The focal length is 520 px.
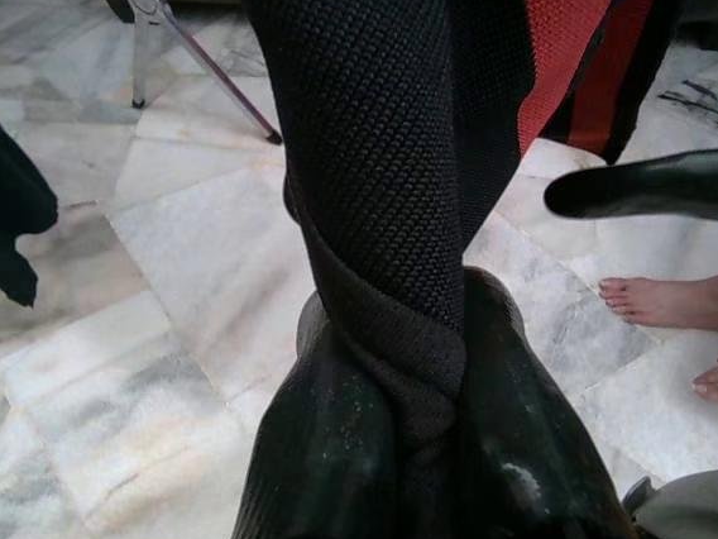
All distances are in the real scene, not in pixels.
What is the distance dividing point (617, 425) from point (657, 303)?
0.242m

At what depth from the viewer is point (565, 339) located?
883 millimetres

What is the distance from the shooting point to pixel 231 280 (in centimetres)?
95.1

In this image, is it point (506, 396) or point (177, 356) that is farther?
point (177, 356)

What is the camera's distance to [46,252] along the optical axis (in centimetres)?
101.4

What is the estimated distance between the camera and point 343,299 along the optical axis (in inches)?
2.43

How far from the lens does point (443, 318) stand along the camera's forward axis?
0.201 ft

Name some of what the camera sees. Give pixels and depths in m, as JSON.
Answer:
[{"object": "person", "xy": [680, 301], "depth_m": 0.867}]

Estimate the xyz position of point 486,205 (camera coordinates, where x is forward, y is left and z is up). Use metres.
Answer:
(0.087, -0.022, 0.011)

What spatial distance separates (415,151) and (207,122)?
1.187 meters

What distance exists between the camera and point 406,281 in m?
0.060

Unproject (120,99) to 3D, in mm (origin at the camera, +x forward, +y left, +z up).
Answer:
(1219, 565, 404)

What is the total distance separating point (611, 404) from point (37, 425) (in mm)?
932

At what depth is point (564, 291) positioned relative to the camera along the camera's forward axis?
924 mm

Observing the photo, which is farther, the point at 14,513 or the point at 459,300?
the point at 14,513

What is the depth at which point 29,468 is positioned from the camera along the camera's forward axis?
2.656 ft

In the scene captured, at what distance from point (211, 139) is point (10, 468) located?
709 mm

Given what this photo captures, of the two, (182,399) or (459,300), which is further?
(182,399)
